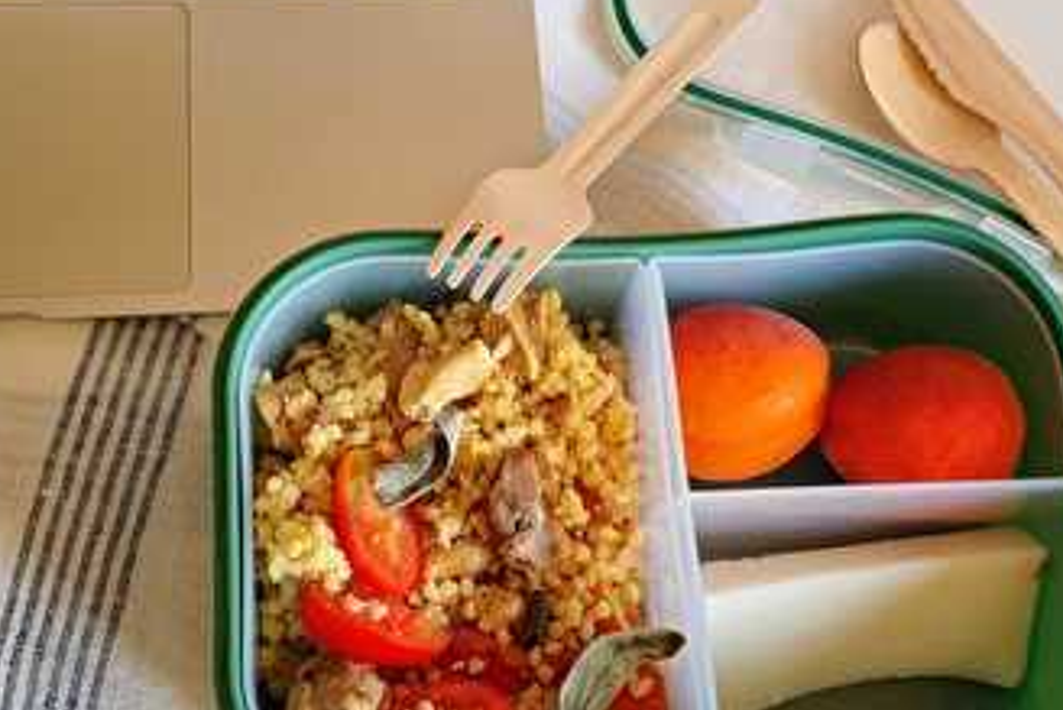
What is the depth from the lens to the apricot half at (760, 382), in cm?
53.1
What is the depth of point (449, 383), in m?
0.501
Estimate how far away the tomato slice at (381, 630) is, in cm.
47.9
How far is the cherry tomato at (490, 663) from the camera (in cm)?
49.1
